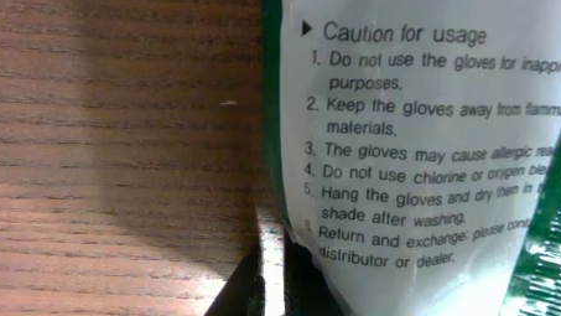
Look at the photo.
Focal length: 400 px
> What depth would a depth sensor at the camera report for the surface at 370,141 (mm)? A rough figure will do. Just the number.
73
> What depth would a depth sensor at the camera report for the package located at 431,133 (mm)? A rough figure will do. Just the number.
72
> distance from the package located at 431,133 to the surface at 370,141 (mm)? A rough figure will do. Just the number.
11
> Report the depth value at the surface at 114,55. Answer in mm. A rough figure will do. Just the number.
73
